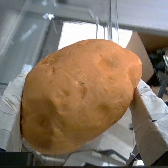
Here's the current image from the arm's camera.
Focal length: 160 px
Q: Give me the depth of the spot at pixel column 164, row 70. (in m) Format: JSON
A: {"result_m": 1.35}
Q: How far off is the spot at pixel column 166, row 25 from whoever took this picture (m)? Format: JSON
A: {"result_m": 0.69}
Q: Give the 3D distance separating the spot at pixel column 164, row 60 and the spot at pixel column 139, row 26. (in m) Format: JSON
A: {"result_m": 0.77}
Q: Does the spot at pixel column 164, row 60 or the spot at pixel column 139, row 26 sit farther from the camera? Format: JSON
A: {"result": "spot at pixel column 164, row 60"}
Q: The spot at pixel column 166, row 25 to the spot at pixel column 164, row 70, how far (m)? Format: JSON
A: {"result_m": 0.74}
